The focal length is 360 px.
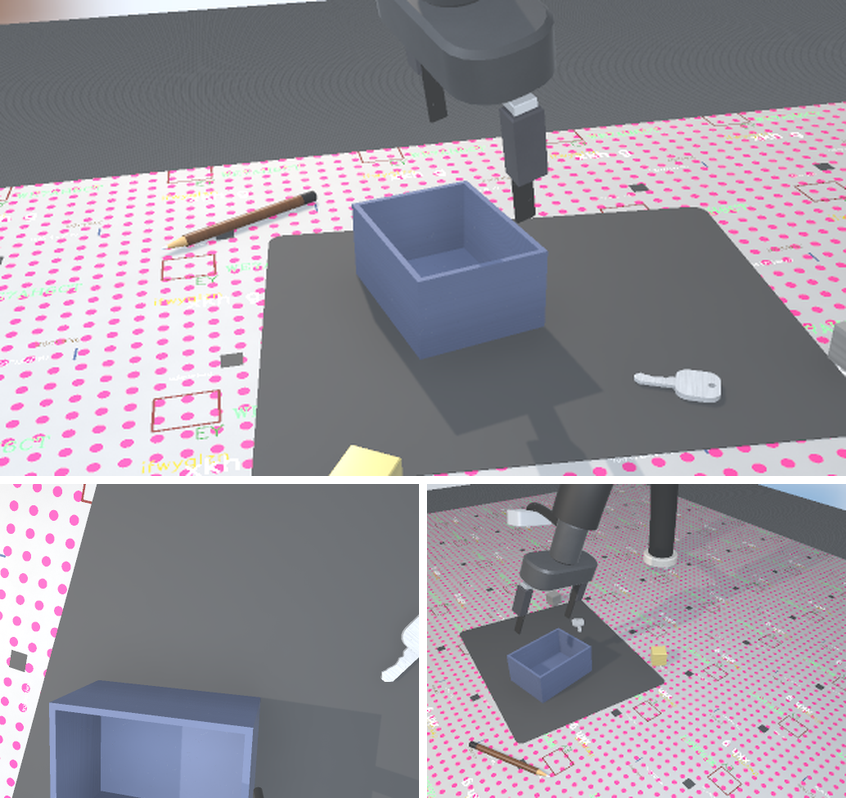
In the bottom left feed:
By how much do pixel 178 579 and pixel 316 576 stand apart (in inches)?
3.20

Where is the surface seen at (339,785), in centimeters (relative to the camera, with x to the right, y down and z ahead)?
(7.7, 8.6, 21.3)

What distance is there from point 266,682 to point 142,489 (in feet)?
0.454

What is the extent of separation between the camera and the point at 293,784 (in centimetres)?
21.9

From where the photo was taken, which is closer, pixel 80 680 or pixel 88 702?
pixel 88 702

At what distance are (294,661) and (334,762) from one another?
0.065 metres

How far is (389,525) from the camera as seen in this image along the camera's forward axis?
0.190m

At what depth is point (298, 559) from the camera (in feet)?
0.663

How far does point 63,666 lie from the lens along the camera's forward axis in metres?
0.242

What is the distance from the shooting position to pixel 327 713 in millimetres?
210

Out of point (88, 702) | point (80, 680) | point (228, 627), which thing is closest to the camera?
point (88, 702)

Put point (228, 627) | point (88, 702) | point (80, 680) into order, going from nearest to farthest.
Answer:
1. point (88, 702)
2. point (228, 627)
3. point (80, 680)

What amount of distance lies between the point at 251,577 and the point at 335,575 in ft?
0.154

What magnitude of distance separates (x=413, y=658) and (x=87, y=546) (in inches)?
8.03

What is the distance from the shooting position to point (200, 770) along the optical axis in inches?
8.96

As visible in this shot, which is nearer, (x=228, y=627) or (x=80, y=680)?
(x=228, y=627)

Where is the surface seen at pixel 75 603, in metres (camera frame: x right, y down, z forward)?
(-0.088, -0.025, 0.235)

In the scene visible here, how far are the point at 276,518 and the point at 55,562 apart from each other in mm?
144

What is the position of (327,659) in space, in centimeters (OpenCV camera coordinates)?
(6.8, 1.1, 20.6)

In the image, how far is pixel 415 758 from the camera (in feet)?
0.664

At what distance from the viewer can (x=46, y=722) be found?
0.251 metres

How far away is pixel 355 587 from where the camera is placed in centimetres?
19.8
